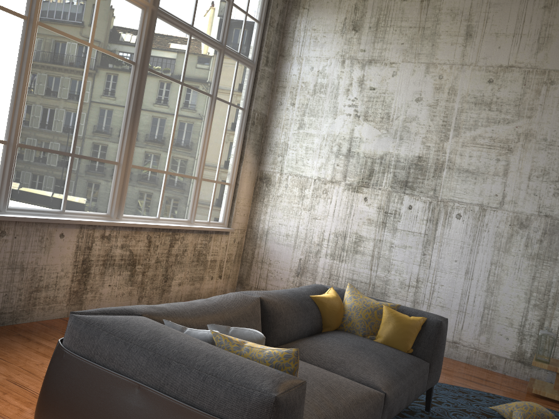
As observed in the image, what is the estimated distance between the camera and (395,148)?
7088 mm

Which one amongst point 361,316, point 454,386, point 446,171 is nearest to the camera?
point 361,316

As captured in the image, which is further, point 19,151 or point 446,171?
point 446,171

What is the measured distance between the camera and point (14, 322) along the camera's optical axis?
493cm

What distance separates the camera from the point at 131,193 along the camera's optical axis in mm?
6023

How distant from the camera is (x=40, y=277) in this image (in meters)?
5.09

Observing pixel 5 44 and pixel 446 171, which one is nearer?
pixel 5 44

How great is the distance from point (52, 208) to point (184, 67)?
2.28 meters

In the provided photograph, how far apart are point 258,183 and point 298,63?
1.78 metres

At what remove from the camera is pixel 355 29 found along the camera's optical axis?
24.5 feet

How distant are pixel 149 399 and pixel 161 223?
4.24 meters

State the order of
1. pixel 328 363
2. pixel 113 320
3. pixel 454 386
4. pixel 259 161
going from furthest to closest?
pixel 259 161 > pixel 454 386 > pixel 328 363 > pixel 113 320

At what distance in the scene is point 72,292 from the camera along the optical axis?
544 centimetres

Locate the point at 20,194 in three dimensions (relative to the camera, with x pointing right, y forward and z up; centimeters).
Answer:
(-225, 485, 13)

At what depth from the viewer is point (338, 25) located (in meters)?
7.58

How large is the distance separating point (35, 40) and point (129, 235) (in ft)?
7.12

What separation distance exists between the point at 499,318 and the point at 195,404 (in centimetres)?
507

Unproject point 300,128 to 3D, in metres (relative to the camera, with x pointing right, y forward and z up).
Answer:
(0.30, 7.75, 1.12)

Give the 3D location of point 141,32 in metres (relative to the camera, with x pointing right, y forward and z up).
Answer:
(-1.42, 5.73, 1.81)

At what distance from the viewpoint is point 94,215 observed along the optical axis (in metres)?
5.60

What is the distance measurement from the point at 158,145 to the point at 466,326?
4157 mm

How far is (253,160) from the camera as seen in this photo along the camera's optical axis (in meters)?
7.92

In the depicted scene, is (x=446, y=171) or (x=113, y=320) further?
(x=446, y=171)
